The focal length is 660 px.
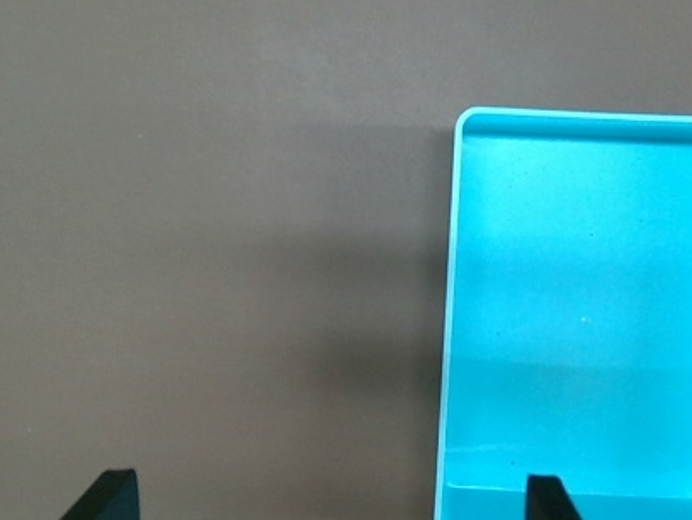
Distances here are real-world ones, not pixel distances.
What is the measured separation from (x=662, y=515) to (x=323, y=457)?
0.280m

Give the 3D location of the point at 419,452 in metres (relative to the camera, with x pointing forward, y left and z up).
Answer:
(0.553, -0.062, -0.162)

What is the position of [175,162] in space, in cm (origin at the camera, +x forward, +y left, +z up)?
(53.3, 13.5, 7.8)

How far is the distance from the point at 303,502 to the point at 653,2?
493mm

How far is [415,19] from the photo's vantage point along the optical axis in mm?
500

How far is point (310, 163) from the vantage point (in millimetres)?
524

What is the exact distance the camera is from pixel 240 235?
538mm

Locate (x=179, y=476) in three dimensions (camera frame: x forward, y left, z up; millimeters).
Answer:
(575, 143, -186)

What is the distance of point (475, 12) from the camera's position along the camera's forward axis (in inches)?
19.51

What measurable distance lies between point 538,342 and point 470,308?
0.063 metres

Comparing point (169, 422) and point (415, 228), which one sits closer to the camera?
point (415, 228)

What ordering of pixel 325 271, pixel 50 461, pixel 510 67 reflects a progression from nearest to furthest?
pixel 510 67 < pixel 325 271 < pixel 50 461

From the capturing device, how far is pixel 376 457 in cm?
55.7

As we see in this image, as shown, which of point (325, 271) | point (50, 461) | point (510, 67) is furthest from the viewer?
point (50, 461)

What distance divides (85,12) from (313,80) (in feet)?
0.612

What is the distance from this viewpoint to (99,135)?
1.757 ft

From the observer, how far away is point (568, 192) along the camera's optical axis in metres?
0.511

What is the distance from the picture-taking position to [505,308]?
0.530 m

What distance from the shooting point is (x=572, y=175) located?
1.668ft

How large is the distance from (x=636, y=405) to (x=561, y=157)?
215mm

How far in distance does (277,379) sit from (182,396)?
0.083m

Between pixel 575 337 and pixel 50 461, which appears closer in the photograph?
pixel 575 337

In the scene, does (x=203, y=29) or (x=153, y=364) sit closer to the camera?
(x=203, y=29)
